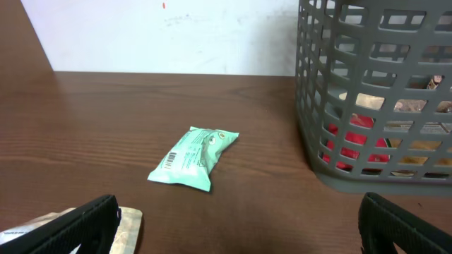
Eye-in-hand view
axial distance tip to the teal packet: 170 millimeters
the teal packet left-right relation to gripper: Left
